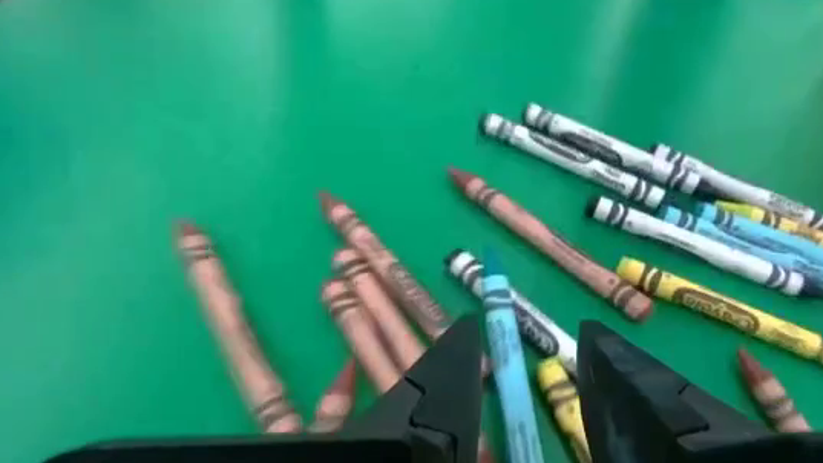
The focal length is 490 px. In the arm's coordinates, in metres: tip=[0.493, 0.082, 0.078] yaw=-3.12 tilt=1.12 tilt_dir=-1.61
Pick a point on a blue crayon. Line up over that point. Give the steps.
Blue crayon: at (509, 391)
Spot straight below the gripper: (508, 411)
Gap right in the picture ≈ 0.001 m
Gap up in the picture ≈ 0.006 m
Picture right, in the arm's axes = (cos(yaw), sin(yaw)) = (cos(-3.12), sin(-3.12)) = (-1.000, -0.022)
Picture up, in the arm's axes = (-sin(yaw), cos(yaw)) = (0.022, -1.000)
Move = gap right · picture right + gap up · picture up = 0.001 · (-1.000, -0.022) + 0.006 · (0.022, -1.000) = (-0.001, -0.006) m
Goal = tip + move = (0.493, 0.082) + (-0.001, -0.006) = (0.492, 0.076) m
Distance to move = √((-0.001)² + (-0.006)²) = 0.006 m
Lined up to begin with (within 0.02 m)? 0.006 < 0.02, so yes
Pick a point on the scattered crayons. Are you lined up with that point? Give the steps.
Scattered crayons: at (679, 241)
Spot straight below the gripper: (508, 411)
Gap right in the picture ≈ 0.066 m
Gap up in the picture ≈ 0.068 m
Picture right, in the arm's axes = (cos(yaw), sin(yaw)) = (cos(-3.12), sin(-3.12)) = (-1.000, -0.022)
Picture up, in the arm's axes = (-sin(yaw), cos(yaw)) = (0.022, -1.000)
Move = gap right · picture right + gap up · picture up = 0.066 · (-1.000, -0.022) + 0.068 · (0.022, -1.000) = (-0.065, -0.069) m
Goal = tip + move = (0.493, 0.082) + (-0.065, -0.069) = (0.428, 0.013) m
Distance to move = √((-0.065)² + (-0.069)²) = 0.095 m
Lined up (within 0.02 m)? 0.095 ≥ 0.02, so no
